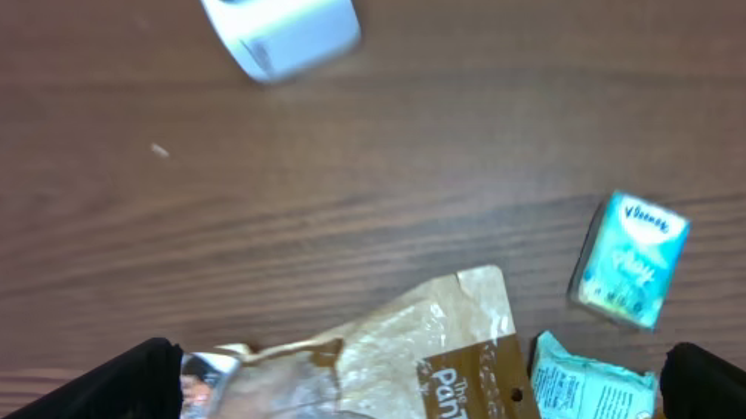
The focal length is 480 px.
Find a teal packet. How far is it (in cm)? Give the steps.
Position in the image: (637, 236)
Opposite edges: (609, 314), (649, 203)
Span in pixels = sqrt((649 - 609)^2 + (314 - 203)^2) = 118 px
Actual span: about 7.5 cm
Distance from the camera = focal length * actual span / span in pixels = 480 * 7.5 / 118 = 30.5 cm
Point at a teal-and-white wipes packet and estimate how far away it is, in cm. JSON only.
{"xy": [594, 397], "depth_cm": 27.9}
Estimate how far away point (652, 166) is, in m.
0.338
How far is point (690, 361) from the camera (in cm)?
8.6
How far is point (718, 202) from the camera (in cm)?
33.0
